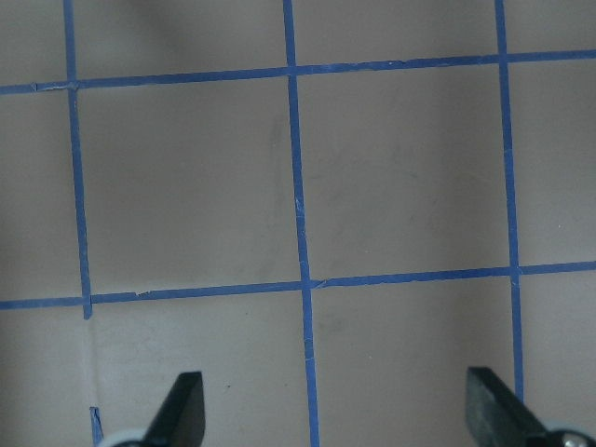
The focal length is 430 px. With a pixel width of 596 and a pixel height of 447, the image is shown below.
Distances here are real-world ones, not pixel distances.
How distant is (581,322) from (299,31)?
1.511 feet

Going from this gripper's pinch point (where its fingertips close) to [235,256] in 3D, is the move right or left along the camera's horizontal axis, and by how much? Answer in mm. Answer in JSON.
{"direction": "left", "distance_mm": 84}

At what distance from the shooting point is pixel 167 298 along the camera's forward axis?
48.7 cm

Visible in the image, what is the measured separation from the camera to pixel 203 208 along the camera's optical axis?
0.484 metres

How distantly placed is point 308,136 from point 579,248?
334 millimetres

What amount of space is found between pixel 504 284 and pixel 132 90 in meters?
0.470

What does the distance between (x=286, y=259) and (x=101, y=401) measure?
0.867ft

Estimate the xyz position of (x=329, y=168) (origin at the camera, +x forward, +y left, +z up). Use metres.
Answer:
(0.485, -0.033, 0.062)

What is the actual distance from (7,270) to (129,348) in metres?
0.162

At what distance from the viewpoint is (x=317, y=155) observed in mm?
484

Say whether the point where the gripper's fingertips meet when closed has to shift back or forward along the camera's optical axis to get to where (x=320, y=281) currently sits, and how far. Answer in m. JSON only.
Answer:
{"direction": "forward", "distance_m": 0.329}

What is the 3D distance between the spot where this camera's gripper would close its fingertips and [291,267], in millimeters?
328

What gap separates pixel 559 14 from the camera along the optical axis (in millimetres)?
483

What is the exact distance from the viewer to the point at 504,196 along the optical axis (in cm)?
48.9

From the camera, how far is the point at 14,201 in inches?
18.92

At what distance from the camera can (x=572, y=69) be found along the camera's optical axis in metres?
0.485

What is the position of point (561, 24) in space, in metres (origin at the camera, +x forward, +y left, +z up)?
(0.484, -0.294, 0.224)

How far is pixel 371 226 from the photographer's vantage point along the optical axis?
487 mm

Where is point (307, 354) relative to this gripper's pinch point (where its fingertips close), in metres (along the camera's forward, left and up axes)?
(0.331, 0.003, -0.091)

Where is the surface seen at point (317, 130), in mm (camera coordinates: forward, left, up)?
(483, -19, 103)

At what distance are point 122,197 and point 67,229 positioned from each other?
0.233 ft

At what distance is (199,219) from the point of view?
1.589ft
